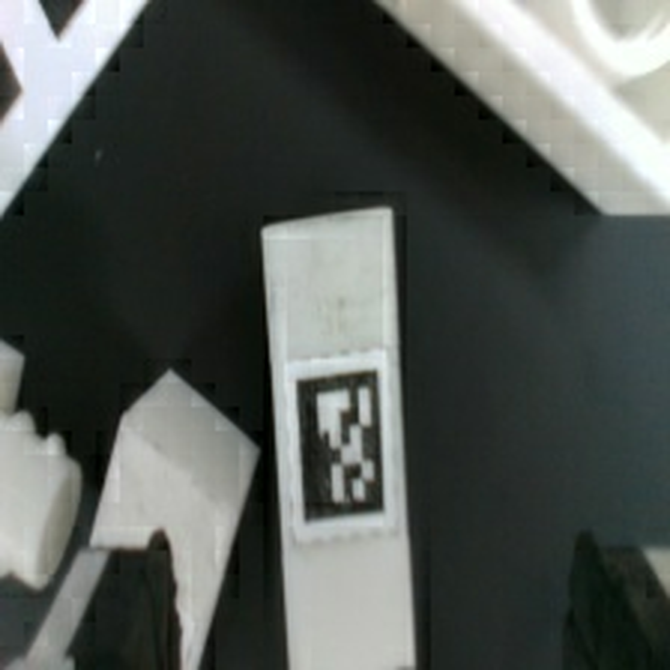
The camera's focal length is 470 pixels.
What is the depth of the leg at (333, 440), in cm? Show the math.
True size ≈ 3.0 cm
Opposite edges: (276, 444), (401, 437)
Size in the image = sqrt((401 - 276)^2 + (444 - 437)^2) = 125 px
Distance = focal length * true size / size in the image = 470 * 3.0 / 125 = 11.3 cm
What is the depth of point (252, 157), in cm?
13.7
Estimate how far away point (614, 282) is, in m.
0.138
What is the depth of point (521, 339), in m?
0.140
